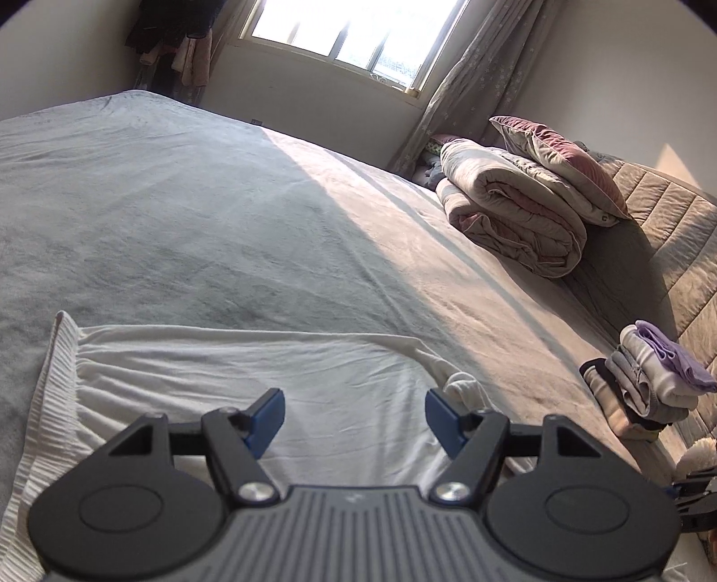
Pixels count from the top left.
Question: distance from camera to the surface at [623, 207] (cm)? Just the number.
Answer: 90.0

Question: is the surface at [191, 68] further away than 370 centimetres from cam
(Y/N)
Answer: N

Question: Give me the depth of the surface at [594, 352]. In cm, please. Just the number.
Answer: 64.9

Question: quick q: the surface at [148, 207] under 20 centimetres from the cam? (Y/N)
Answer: N

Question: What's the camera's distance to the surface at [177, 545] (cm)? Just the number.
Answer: 4.2

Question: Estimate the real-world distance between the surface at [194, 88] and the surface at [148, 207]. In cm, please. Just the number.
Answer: 217.2

